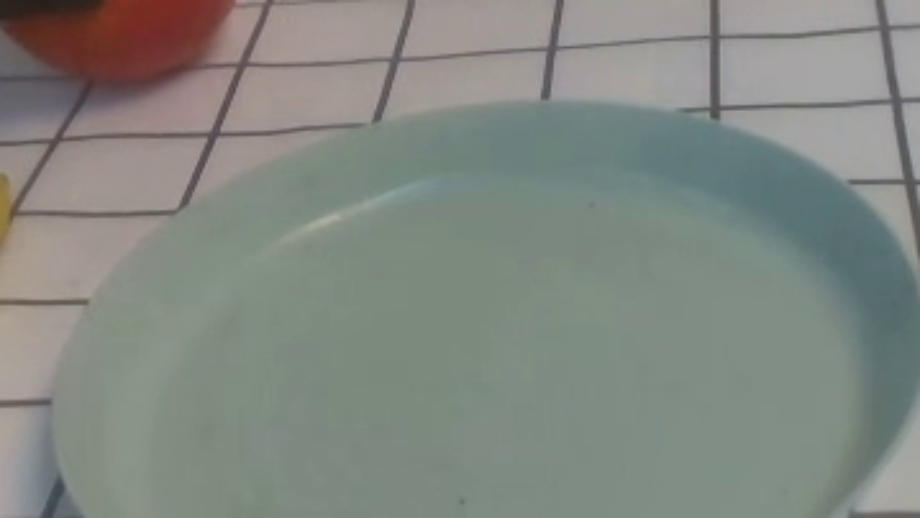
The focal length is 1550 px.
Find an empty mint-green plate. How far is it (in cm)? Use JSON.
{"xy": [800, 244], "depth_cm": 37.3}
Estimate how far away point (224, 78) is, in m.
0.485
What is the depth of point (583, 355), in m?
0.358
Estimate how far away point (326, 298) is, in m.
0.385
